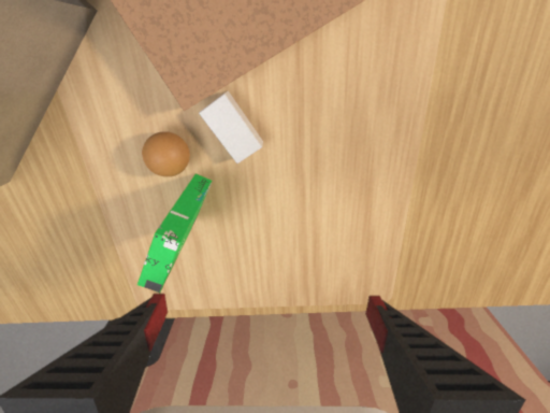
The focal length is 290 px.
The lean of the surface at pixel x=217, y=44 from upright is 90°.
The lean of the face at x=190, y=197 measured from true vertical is 0°.
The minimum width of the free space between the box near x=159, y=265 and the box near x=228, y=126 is 4 cm.
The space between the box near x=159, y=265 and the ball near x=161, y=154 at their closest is 1 cm.
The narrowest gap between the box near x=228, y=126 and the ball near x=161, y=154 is 3 cm.
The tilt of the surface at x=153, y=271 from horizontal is 0°.
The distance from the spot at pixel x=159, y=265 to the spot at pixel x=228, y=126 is 13 cm.
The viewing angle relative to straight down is 28°.
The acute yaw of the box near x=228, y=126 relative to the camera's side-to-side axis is 56°.
